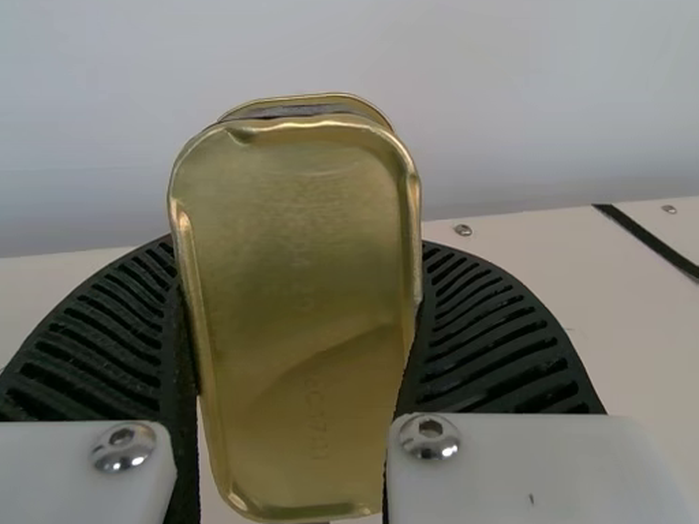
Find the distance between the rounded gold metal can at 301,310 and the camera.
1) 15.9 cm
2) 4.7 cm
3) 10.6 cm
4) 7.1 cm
3

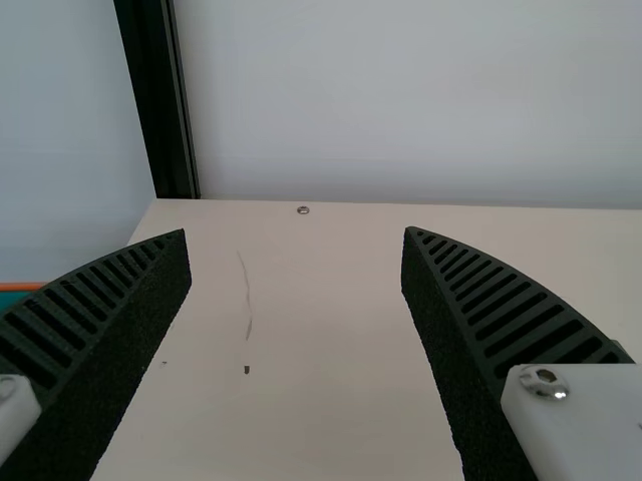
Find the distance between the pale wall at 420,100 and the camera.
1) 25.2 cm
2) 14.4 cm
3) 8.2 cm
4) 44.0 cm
4

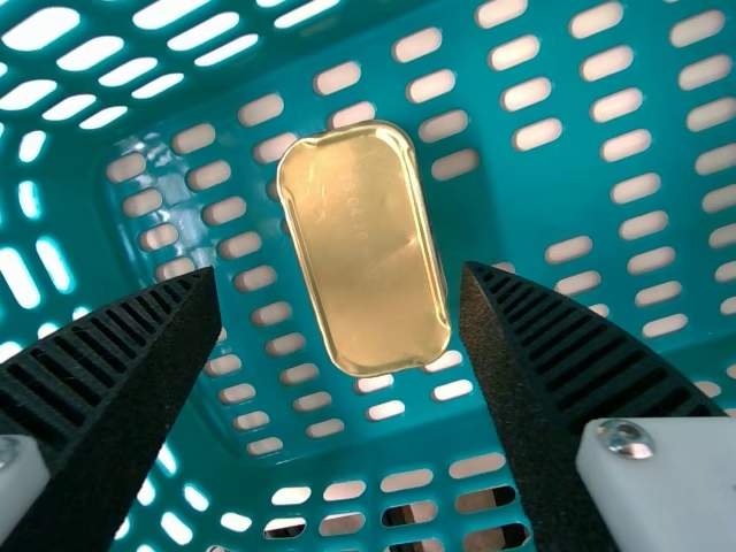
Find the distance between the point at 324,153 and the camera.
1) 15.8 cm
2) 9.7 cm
1

